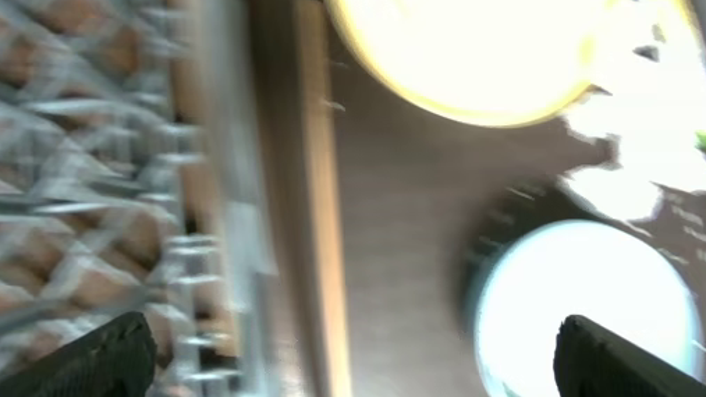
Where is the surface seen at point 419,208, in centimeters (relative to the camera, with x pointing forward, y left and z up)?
(27.7, -4.0, -0.6)

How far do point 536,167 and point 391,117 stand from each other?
0.325ft

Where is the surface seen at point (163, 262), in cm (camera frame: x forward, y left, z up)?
(24.9, 10.5, -3.5)

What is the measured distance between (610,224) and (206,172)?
255 millimetres

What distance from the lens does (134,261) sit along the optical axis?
0.817 ft

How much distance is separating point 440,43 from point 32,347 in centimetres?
28.7

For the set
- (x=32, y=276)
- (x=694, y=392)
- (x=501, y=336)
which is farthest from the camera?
(x=501, y=336)

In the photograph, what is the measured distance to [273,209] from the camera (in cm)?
26.2

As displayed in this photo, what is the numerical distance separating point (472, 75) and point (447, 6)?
0.047 metres

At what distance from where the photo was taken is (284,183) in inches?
10.38

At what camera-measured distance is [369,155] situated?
27.3cm

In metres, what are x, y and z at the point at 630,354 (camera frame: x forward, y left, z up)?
(0.075, -0.046, -0.026)

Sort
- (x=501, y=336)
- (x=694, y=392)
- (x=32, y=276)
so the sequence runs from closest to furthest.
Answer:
1. (x=694, y=392)
2. (x=32, y=276)
3. (x=501, y=336)

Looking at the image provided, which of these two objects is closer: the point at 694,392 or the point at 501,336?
the point at 694,392

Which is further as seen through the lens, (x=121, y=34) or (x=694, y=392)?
(x=121, y=34)

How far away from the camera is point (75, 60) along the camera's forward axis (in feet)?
0.809

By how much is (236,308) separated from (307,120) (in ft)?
0.376

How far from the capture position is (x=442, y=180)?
0.917 feet

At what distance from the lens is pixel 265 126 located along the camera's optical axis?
264 mm

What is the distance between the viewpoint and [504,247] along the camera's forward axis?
0.284 m

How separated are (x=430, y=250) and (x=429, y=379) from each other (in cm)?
7.6

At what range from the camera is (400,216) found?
0.900ft

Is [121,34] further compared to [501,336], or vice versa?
[501,336]
